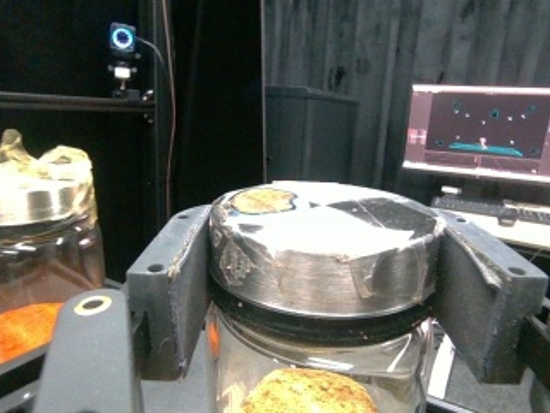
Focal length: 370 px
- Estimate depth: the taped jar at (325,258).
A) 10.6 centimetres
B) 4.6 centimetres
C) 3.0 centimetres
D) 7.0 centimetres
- D
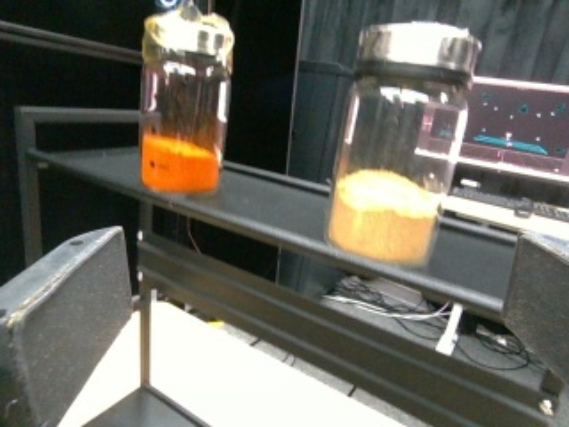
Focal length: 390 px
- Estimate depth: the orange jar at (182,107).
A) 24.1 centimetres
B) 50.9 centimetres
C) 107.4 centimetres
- A
